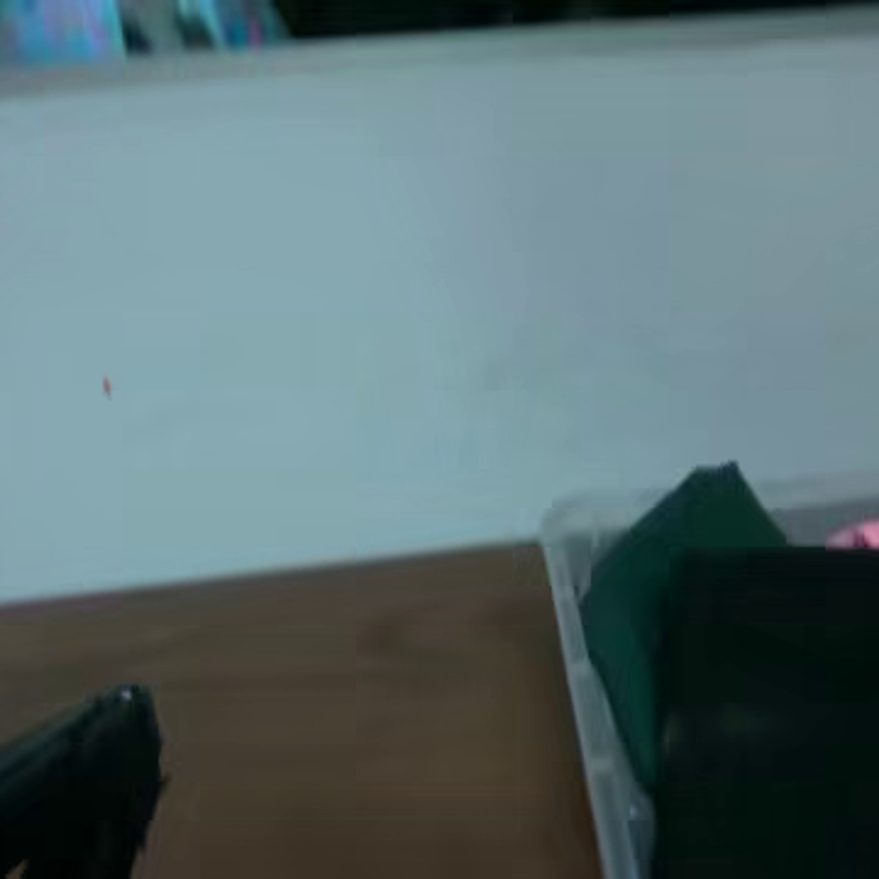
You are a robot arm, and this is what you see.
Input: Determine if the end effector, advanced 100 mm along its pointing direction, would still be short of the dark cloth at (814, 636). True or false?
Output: True
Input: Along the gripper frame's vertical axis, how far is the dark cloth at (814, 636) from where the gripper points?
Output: 127 mm down
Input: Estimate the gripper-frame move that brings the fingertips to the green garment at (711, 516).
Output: 99 mm right, 140 mm down and 277 mm forward
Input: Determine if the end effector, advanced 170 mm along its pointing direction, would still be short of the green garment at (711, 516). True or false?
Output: True
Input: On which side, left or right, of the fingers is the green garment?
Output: Right
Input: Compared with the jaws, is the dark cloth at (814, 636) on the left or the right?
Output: Right
